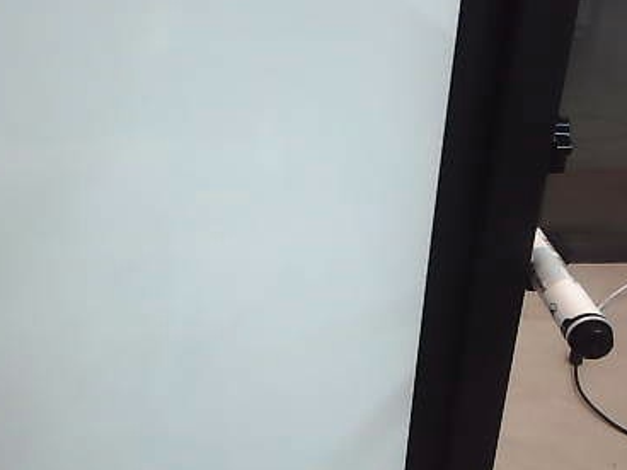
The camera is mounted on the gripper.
### How do the spot at pixel (x=394, y=353) and the pen @ (x=564, y=298) compare, which is closer to the camera?
The pen @ (x=564, y=298) sits closer.

### How far from the camera would you say the spot at pixel (x=53, y=360) is in mm?
341 mm from the camera.

### Estimate the camera's range to the spot at pixel (x=418, y=12). Measure in mm.
291 mm.

### Figure out whether the spot at pixel (x=19, y=130) or the spot at pixel (x=595, y=283) is nearer the camera.
Closer: the spot at pixel (x=19, y=130)

### what is distance of the spot at pixel (x=394, y=201) to the camera
Measure in mm.
About 322 mm from the camera.

### Say how far the pen @ (x=564, y=298) is from the spot at pixel (x=595, y=283). Measure in mm.
They're about 2081 mm apart.

### Please tell me the depth of the spot at pixel (x=414, y=281) as seen from the camera. Measure in mm.
Close to 338 mm.

